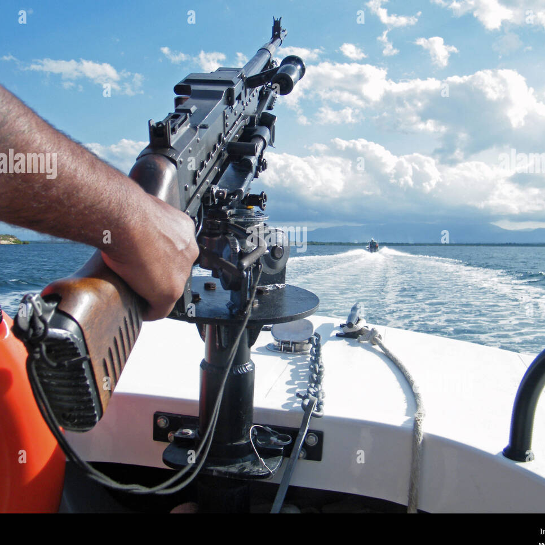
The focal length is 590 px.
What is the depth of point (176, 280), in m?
0.619
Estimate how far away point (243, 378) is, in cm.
97.0
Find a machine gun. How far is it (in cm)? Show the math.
Location: (225, 235)
Endpoints: (54, 414), (295, 56)
Size in the image = sqrt((295 - 54)**2 + (414 - 56)**2) = 432 px
Physical size ~ 60.7 cm
Depth = focal length * physical size / size in the image = 590 * 60.7 / 432 = 82.9 cm
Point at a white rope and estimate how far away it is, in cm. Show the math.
Location: (416, 420)
Endpoints: (374, 328), (415, 512)
Size in the image = sqrt((415 - 374)**2 + (512 - 328)**2) = 189 px
Physical size ~ 34.0 cm
Depth = focal length * physical size / size in the image = 590 * 34.0 / 189 = 106.1 cm
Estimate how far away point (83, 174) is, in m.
0.531
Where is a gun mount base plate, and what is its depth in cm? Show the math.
Location: (260, 310)
Endpoints: (171, 315), (318, 305)
Size in the image = sqrt((318 - 171)**2 + (315 - 305)**2) = 147 px
Physical size ~ 23.4 cm
Depth = focal length * physical size / size in the image = 590 * 23.4 / 147 = 93.9 cm
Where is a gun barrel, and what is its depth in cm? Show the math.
Location: (266, 51)
Endpoints: (247, 76), (281, 19)
Size in the image = sqrt((281 - 247)**2 + (76 - 19)**2) = 66 px
Physical size ~ 15.4 cm
Depth = focal length * physical size / size in the image = 590 * 15.4 / 66 = 137.7 cm
